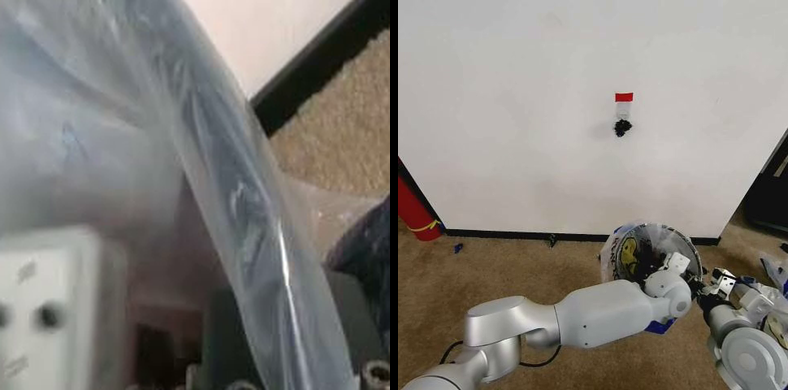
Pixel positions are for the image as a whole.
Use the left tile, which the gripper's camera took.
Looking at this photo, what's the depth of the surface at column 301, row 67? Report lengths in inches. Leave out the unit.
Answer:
20.9
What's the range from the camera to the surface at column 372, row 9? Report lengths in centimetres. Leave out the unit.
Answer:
51.5
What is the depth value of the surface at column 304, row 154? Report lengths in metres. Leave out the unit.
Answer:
0.538
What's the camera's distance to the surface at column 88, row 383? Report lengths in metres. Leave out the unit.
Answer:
0.148
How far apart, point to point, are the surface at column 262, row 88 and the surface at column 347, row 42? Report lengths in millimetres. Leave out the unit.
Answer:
96
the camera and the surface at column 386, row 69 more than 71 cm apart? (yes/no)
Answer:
no
